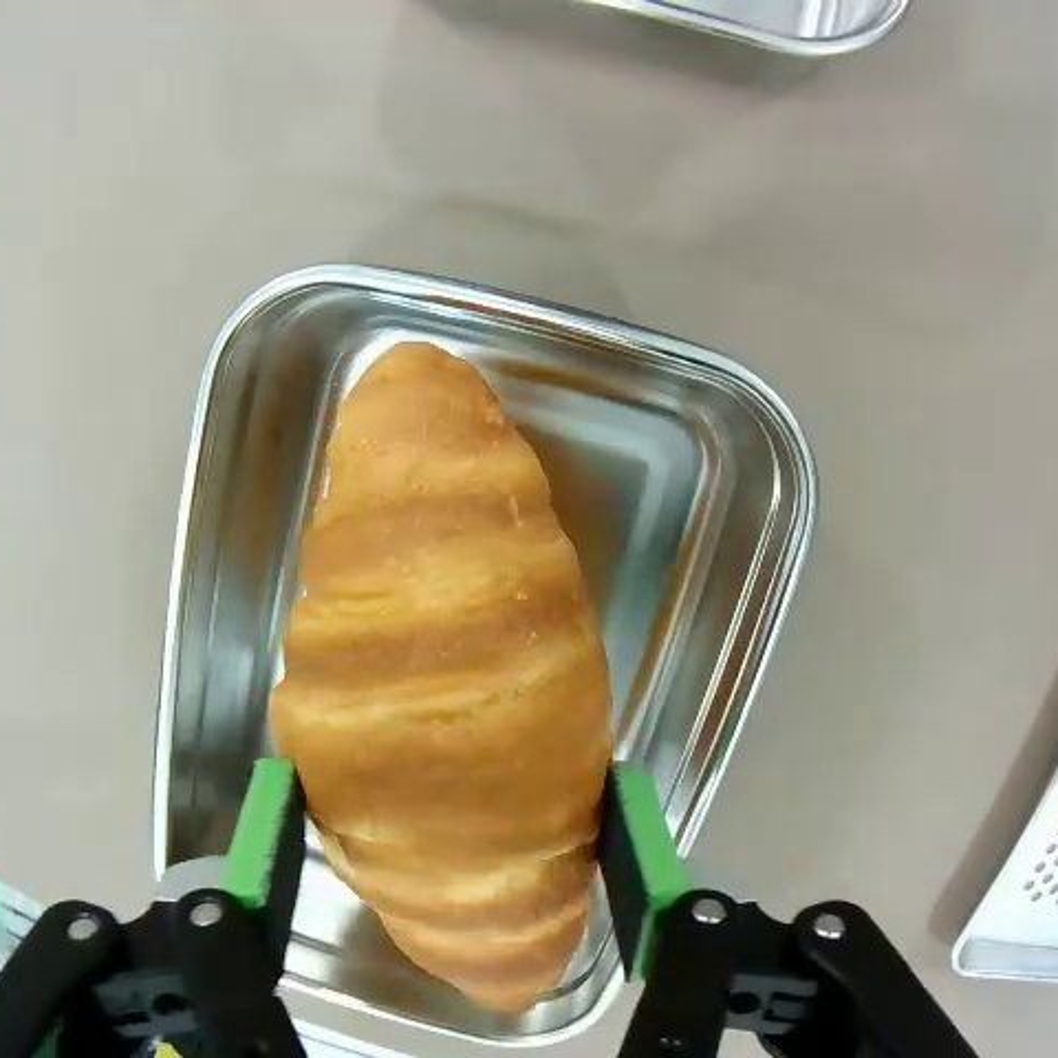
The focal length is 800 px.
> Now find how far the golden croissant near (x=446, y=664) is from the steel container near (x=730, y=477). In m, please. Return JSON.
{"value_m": 0.112}
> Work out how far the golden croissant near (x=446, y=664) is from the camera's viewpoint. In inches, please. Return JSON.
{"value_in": 4.6}
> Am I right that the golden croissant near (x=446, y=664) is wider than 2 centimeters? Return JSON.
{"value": true}
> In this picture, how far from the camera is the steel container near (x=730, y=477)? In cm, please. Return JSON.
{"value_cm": 19.8}
